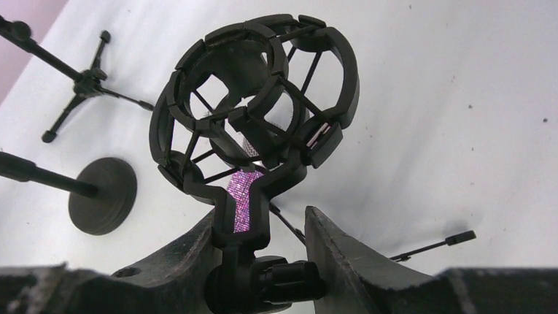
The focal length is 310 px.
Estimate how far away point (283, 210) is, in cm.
34.8
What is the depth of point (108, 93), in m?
0.487
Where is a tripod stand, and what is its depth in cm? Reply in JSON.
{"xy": [14, 31], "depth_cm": 37.1}
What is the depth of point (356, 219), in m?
0.321
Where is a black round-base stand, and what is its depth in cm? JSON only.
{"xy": [98, 212], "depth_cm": 41.9}
